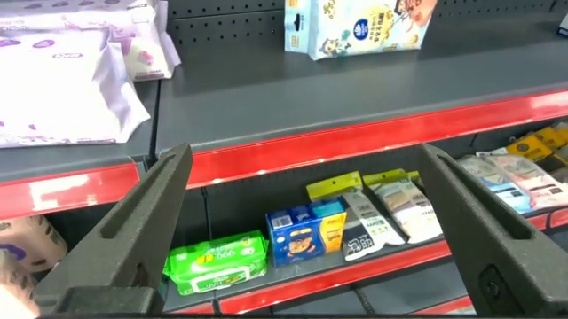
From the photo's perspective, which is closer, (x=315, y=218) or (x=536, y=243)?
(x=536, y=243)

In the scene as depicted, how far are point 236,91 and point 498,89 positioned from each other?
36.8 centimetres

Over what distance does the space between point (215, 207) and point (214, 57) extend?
428 millimetres

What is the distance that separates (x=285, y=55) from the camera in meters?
0.507

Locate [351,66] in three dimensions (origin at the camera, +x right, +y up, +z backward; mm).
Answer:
(113, 162, -473)

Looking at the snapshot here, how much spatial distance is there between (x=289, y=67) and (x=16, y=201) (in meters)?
0.391

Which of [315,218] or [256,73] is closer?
[256,73]

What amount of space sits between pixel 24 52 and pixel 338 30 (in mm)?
395

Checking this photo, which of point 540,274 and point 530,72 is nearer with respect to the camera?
point 540,274

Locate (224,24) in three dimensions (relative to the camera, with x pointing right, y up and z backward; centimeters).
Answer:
(-10.5, 25.6, -52.6)

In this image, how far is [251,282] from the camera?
2.078ft

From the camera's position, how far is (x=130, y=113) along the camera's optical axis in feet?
1.151

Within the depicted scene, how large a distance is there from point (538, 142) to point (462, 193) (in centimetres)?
106.0

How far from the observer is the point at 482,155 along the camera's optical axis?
0.864 metres

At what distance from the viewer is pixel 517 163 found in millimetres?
826

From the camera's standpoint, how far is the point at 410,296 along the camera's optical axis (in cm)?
98.7

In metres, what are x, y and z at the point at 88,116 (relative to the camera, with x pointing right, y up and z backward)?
(-0.208, 0.052, -0.308)

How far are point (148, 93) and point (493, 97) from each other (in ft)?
1.585

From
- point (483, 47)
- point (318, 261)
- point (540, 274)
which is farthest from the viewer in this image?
point (318, 261)

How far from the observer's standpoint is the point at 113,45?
1.010 feet

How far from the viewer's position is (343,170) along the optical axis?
2.665 ft

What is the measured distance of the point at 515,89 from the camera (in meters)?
0.401

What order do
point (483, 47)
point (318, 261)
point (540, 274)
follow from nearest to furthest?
point (540, 274) → point (483, 47) → point (318, 261)
